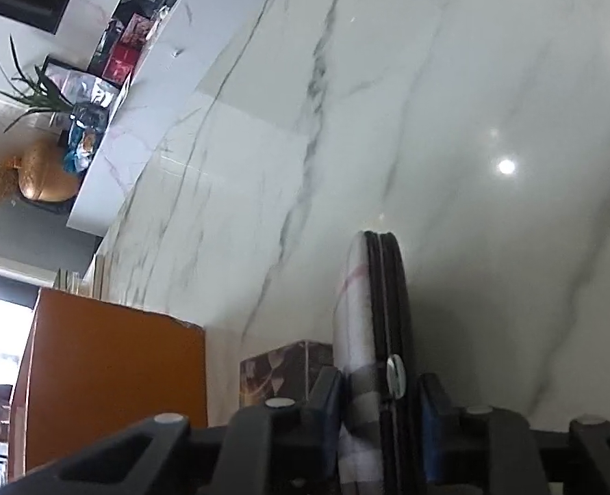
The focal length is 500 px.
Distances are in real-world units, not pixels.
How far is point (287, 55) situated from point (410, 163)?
0.639 feet

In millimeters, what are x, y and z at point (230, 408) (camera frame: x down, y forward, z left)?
(95, 295, 46)

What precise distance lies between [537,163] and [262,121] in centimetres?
24.2

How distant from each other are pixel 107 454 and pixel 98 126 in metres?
2.386

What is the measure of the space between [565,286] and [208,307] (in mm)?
267

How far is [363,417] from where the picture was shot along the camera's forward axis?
0.400 feet

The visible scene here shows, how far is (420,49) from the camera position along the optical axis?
236 millimetres

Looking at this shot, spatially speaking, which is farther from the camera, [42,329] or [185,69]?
[185,69]

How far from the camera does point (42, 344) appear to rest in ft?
0.904

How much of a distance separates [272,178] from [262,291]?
0.075 metres

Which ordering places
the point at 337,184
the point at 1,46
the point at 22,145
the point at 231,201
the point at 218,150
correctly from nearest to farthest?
the point at 337,184, the point at 231,201, the point at 218,150, the point at 1,46, the point at 22,145

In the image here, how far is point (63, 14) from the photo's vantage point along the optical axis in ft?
5.803

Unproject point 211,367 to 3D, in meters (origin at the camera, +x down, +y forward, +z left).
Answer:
(0.078, 0.332, 0.063)

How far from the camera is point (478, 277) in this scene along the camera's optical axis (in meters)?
0.171

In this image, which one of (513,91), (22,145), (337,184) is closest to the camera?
(513,91)

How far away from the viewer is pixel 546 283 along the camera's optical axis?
0.147 metres

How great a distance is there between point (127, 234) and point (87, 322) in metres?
0.365

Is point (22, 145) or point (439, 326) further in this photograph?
point (22, 145)

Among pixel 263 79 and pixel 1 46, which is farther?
pixel 1 46

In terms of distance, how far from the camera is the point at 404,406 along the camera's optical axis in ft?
0.394

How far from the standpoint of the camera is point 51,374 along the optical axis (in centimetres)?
27.0

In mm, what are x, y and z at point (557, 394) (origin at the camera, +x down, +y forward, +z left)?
(43, 132, -72)

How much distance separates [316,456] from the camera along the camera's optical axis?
9.2cm
